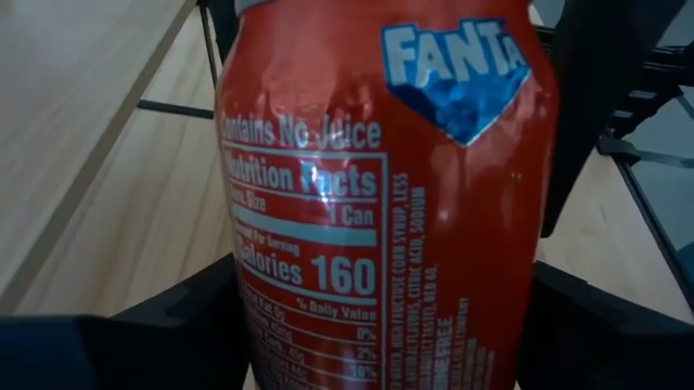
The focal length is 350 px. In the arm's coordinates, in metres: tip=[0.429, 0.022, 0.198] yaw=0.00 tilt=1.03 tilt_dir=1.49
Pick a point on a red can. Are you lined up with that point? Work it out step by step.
Red can: at (386, 107)
Going straight down, the gripper lands at: (381, 259)
Gap right in the picture ~ -0.014 m
Gap up in the picture ~ -0.011 m (as if seen from straight overhead; perspective puts the point's pixel above the landing spot)
Picture right, in the arm's axes = (cos(yaw), sin(yaw)) = (cos(0.00), sin(0.00)) = (1.000, 0.000)
Picture up, in the arm's axes = (-sin(yaw), cos(yaw)) = (0.000, 1.000)
Move = gap right * picture right + gap up * picture up = -0.014 * (1.000, 0.000) + (-0.011) * (0.000, 1.000) = (-0.014, -0.011) m
New position = tip + move = (0.429, 0.022) + (-0.014, -0.011) = (0.415, 0.011) m
Length of the move = sqrt((-0.014)**2 + (-0.011)**2) = 0.018 m
Lined up (within 0.02 m)? 0.018 < 0.02, so yes
